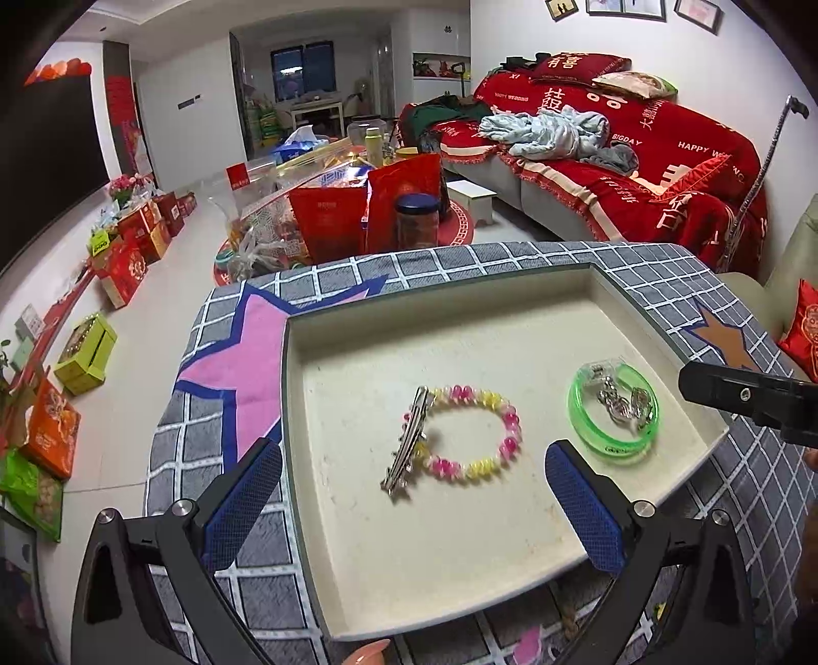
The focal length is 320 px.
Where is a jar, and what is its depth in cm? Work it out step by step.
Pixel: (417, 219)
Endpoints: (395, 222), (439, 220)
Size in pixels = √((439 - 395)² + (222 - 220)²) = 44 px
True size ≈ 8.9 cm
Distance = focal length × true size / size in pixels = 320 × 8.9 / 44 = 64.7 cm
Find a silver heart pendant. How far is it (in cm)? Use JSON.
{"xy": [620, 402], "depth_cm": 18.8}
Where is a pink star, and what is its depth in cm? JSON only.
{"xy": [245, 352], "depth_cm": 24.4}
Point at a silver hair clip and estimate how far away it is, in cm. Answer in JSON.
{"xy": [406, 445], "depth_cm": 16.9}
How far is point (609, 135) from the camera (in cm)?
115.7
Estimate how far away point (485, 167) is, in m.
1.506
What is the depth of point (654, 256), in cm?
35.8
